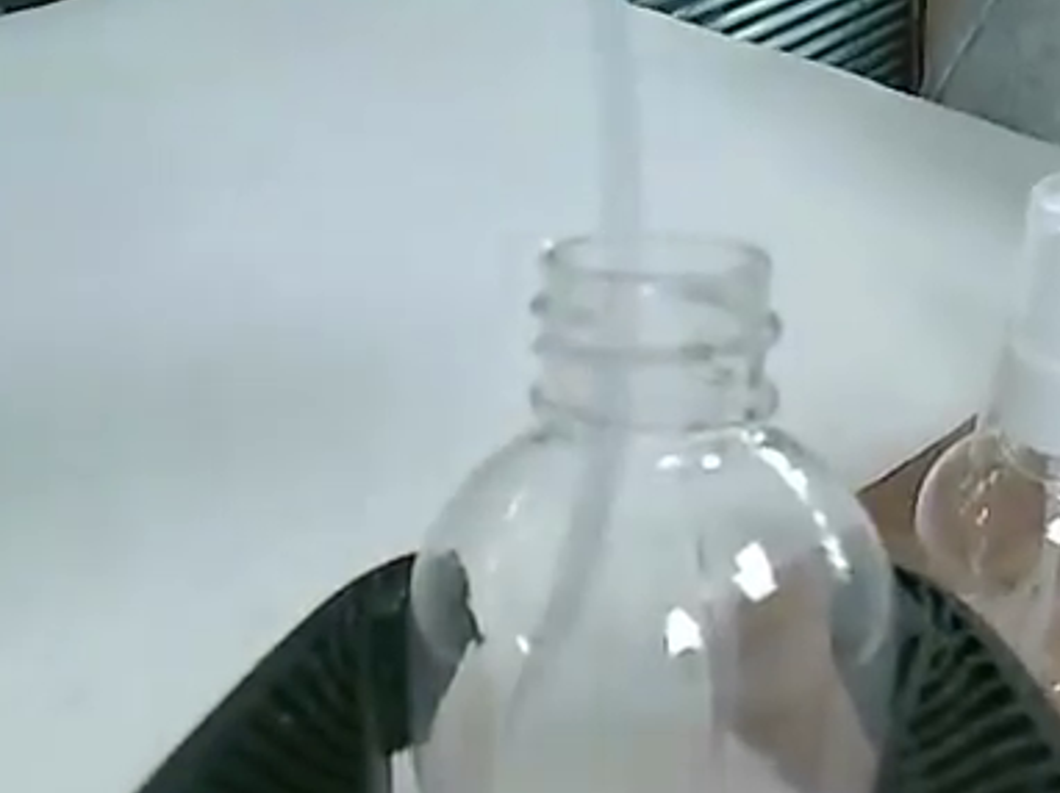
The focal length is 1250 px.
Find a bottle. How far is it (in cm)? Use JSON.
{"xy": [647, 755], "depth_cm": 11.4}
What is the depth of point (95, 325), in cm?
43.3
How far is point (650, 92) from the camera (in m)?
0.592
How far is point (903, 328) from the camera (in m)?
0.440
